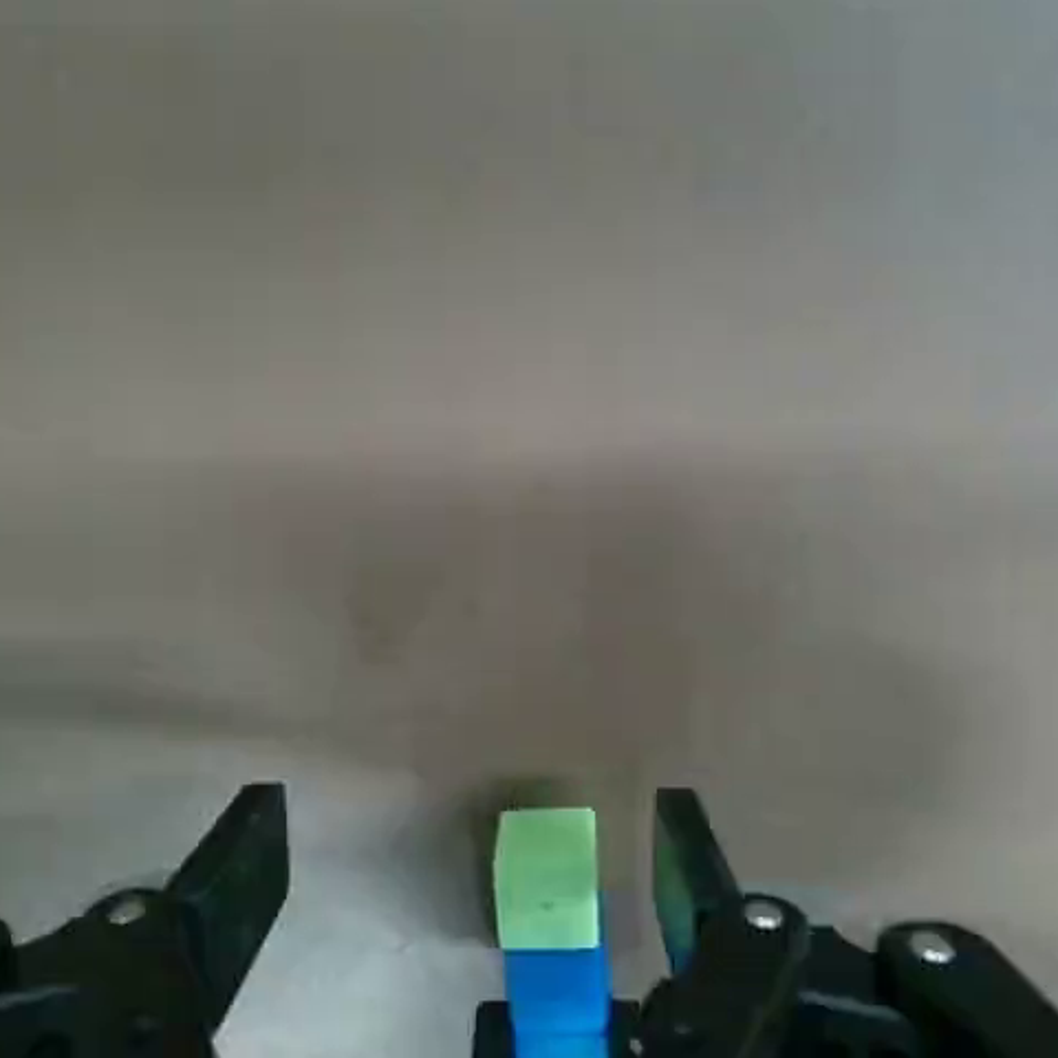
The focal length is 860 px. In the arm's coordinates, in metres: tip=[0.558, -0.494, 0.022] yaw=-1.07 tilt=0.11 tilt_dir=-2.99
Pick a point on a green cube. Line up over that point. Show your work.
Green cube: at (543, 876)
Going straight down, the gripper lands at: (484, 766)
Error right in the image: about 0.013 m
Error up in the image: about -0.009 m
Image right, in the arm's axes = (cos(yaw), sin(yaw)) = (cos(-1.07), sin(-1.07)) = (0.480, -0.877)
Image up, in the arm's axes = (-sin(yaw), cos(yaw)) = (0.877, 0.480)
Move = error right * image right + error up * image up = 0.013 * (0.480, -0.877) + (-0.009) * (0.877, 0.480) = (-0.002, -0.016) m
Goal = tip + move = (0.558, -0.494) + (-0.002, -0.016) = (0.556, -0.510) m
Length of the move = sqrt((-0.002)^2 + (-0.016)^2) = 0.016 m
Lined up before moving (within 0.02 m)? 0.016 < 0.02, so yes
